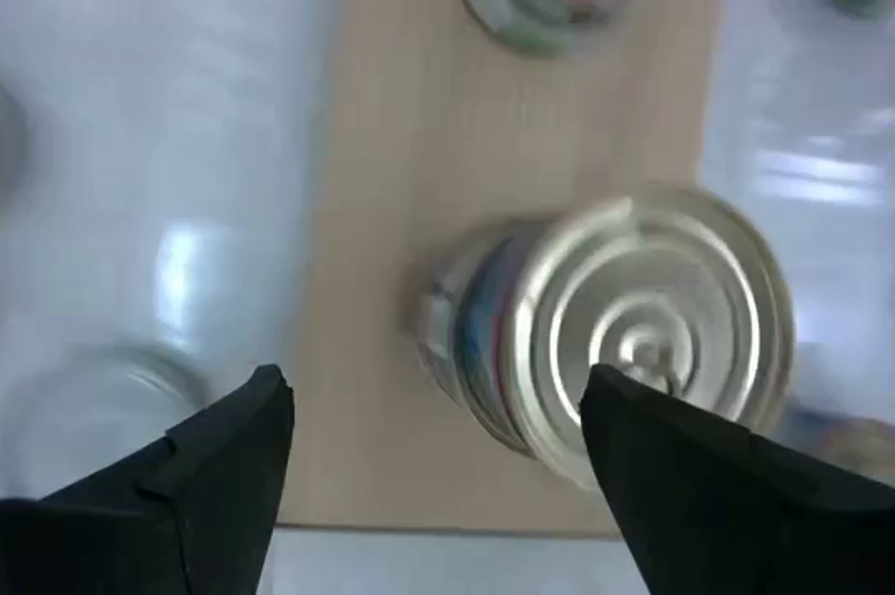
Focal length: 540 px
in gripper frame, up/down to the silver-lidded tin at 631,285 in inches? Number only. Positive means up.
0.5
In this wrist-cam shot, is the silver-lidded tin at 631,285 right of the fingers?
Yes.
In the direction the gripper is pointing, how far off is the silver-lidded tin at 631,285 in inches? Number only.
1.4
